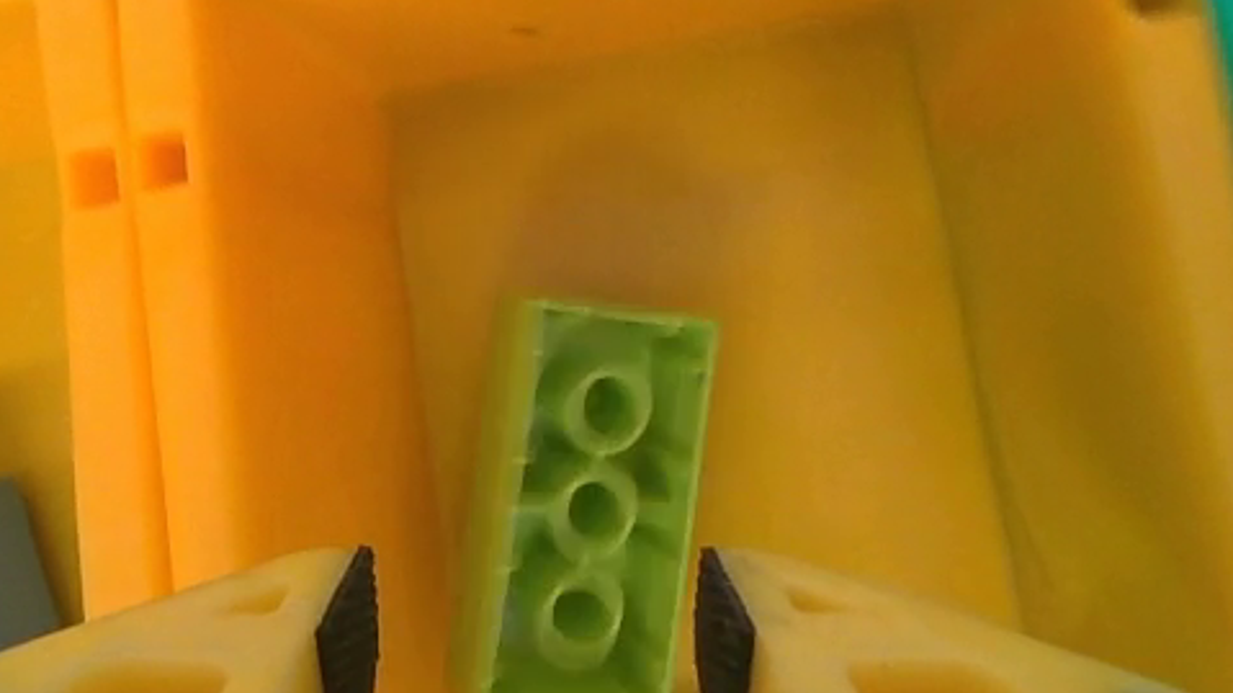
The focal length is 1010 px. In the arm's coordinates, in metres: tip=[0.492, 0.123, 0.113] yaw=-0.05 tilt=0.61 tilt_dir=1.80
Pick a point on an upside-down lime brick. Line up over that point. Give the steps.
Upside-down lime brick: pixel (588, 511)
Going straight down, the gripper lands at: (612, 496)
Error right in the image: about -0.004 m
Error up in the image: about -0.002 m
Image right, in the arm's axes = (cos(yaw), sin(yaw)) = (cos(-0.05), sin(-0.05)) = (0.999, -0.050)
Image up, in the arm's axes = (-sin(yaw), cos(yaw)) = (0.050, 0.999)
Move = error right * image right + error up * image up = -0.004 * (0.999, -0.050) + (-0.002) * (0.050, 0.999) = (-0.004, -0.002) m
Goal = tip + move = (0.492, 0.123) + (-0.004, -0.002) = (0.488, 0.121) m
Length of the move = sqrt((-0.004)^2 + (-0.002)^2) = 0.004 m
Lined up before moving (within 0.02 m)? 0.004 < 0.02, so yes
